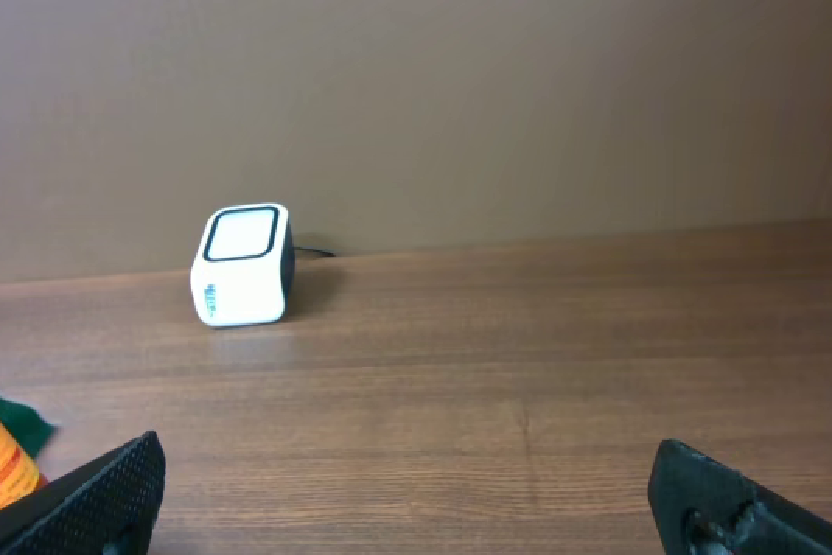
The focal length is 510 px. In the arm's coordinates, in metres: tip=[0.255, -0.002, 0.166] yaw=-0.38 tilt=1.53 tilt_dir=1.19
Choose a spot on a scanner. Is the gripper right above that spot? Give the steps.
Scanner: pixel (246, 266)
Spot straight below the gripper: below the image
Error right in the image ≈ -0.169 m
Error up in the image ≈ 0.371 m
Image right, in the arm's axes = (cos(yaw), sin(yaw)) = (cos(-0.38), sin(-0.38)) = (0.929, -0.371)
Image up, in the arm's axes = (-sin(yaw), cos(yaw)) = (0.371, 0.929)
Move = error right × image right + error up × image up = -0.169 × (0.929, -0.371) + 0.371 × (0.371, 0.929) = (-0.019, 0.407) m
New position = tip + move = (0.255, -0.002) + (-0.019, 0.407) = (0.236, 0.405) m
Length of the move = √((-0.019)² + 0.407²) = 0.407 m
Lined up (within 0.02 m)? 0.407 ≥ 0.02, so no
